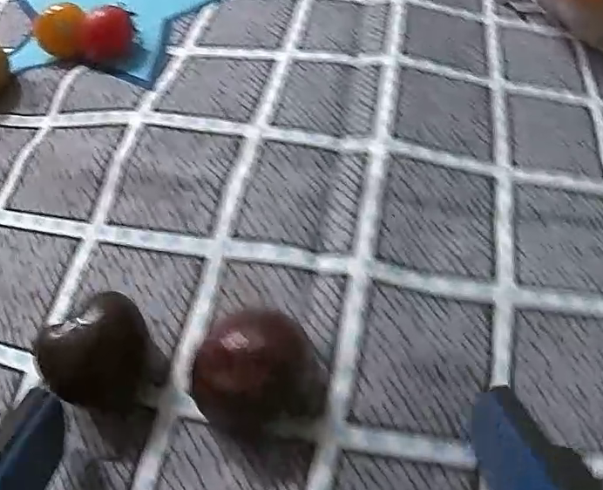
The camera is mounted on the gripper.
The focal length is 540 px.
**Question:** Which one is farther, camera-wise: the spot at (248, 114) or the spot at (565, 480)? Answer in a sentence.
**Answer:** The spot at (248, 114) is more distant.

**Question:** depth of the spot at (16, 223)
Measure in inches. Answer in a sentence.
**Answer:** That's 5.9 inches.

**Question:** Based on this photo, what's the distance between the spot at (16, 223) and the spot at (159, 255), in inches? Tell me briefly.
**Answer:** Looks like 2.0 inches.

**Question:** Guess how far the spot at (491, 21) is from the lens. Measure in inches. Answer in a sentence.
**Answer:** It's about 7.8 inches away.

**Question:** depth of the spot at (297, 4)
Measure in inches. Answer in a sentence.
**Answer:** Its depth is about 8.1 inches.

